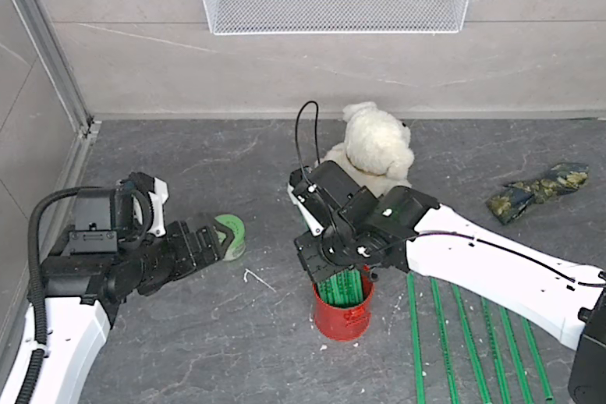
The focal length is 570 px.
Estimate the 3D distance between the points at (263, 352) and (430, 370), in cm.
26.5
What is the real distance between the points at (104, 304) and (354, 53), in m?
0.747
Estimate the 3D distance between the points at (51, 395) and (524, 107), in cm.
109.0
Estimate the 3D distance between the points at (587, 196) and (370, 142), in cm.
47.9
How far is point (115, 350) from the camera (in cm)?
91.2
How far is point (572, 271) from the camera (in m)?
0.509
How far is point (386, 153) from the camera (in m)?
0.921
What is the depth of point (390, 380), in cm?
87.4
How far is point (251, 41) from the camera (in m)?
1.116
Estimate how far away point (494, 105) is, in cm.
126.5
